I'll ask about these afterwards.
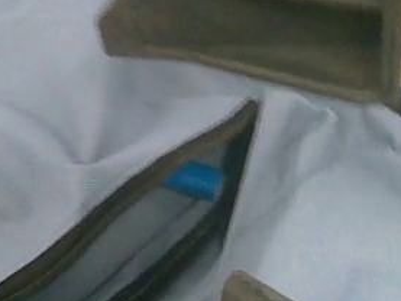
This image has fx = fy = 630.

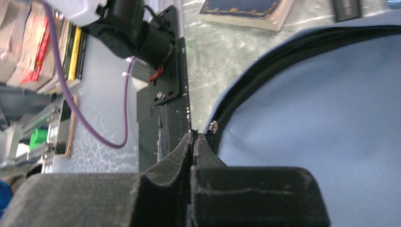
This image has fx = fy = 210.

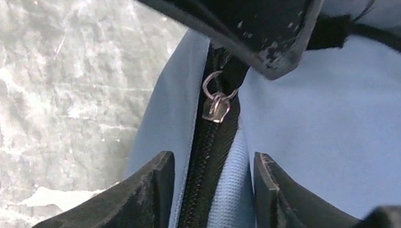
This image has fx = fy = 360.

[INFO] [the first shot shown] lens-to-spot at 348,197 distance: 312mm.
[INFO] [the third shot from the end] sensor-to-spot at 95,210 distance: 213mm.
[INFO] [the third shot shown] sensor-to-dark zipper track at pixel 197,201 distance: 123mm.
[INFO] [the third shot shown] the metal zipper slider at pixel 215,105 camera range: 126mm.
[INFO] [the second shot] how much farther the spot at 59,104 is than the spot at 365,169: 464mm.
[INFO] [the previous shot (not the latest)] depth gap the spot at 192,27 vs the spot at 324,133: 185mm.
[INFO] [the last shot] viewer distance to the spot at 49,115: 239mm.
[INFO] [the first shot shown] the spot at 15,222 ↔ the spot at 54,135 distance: 42mm.
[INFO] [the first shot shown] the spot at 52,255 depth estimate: 206mm.
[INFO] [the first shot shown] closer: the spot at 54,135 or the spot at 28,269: The spot at 28,269.
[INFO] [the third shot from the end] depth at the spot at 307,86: 155mm.
